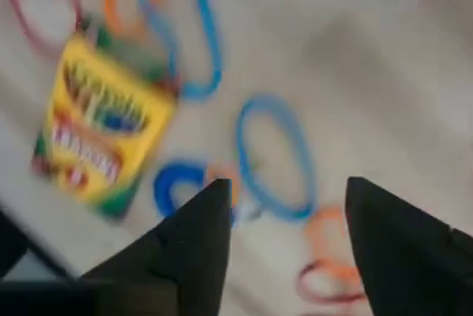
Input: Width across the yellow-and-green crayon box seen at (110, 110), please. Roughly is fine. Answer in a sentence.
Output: I'd estimate 0.07m.
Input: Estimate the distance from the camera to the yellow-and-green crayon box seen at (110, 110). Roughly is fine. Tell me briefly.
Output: 0.23m, roughly.
